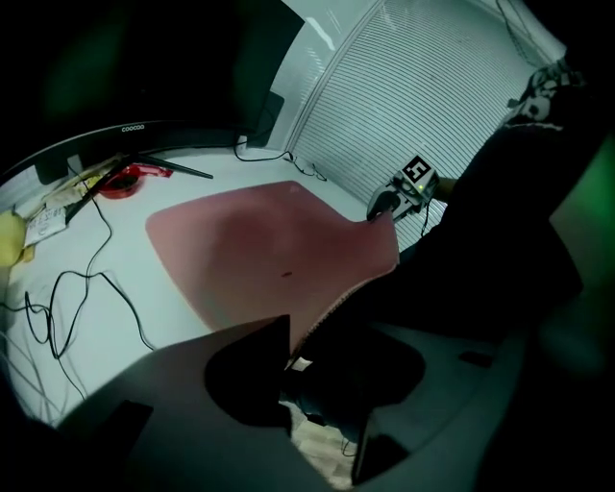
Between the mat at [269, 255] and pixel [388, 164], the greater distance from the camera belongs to pixel [388, 164].
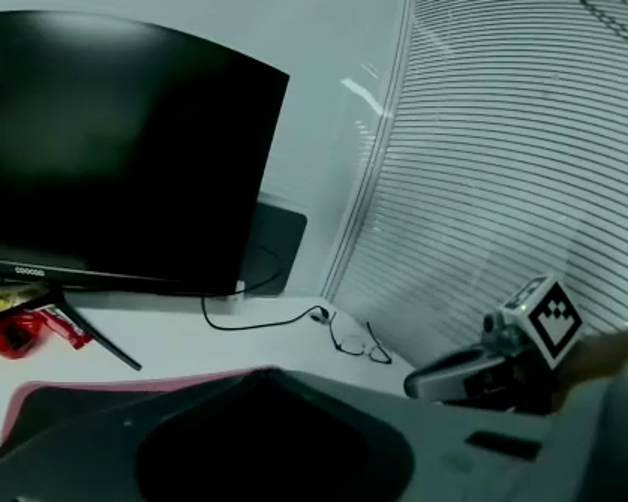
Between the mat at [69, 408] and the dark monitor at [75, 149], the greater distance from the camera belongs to the dark monitor.
